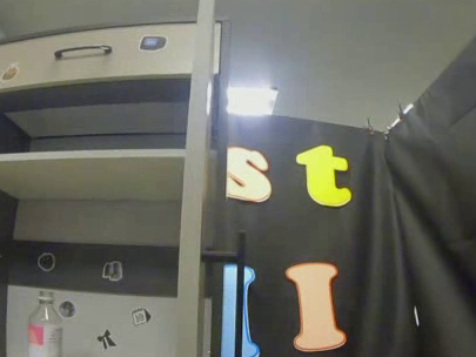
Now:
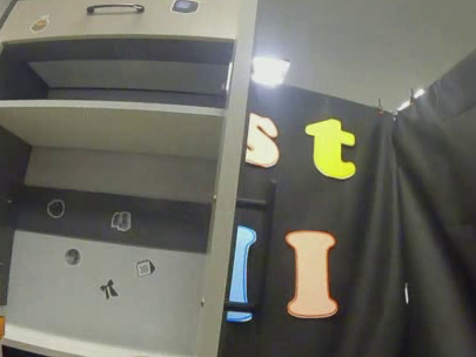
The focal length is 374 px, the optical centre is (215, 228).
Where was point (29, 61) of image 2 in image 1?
[6, 112]
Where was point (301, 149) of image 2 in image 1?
[293, 180]
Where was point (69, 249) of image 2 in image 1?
[64, 302]
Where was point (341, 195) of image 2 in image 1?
[339, 223]
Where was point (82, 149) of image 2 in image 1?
[67, 198]
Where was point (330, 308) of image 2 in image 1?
[338, 339]
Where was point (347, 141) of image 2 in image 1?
[340, 166]
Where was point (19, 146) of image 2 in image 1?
[4, 200]
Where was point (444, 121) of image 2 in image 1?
[437, 134]
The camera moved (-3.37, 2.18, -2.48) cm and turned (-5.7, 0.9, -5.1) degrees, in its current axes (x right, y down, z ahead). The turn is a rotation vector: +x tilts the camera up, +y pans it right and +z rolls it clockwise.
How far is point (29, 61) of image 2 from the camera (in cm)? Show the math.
In image 1: (6, 112)
Lens distortion: too large to triangulate
Depth: about 71.7 cm
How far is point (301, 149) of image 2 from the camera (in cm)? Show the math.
In image 1: (293, 180)
Lens distortion: too large to triangulate
Depth: about 126.6 cm
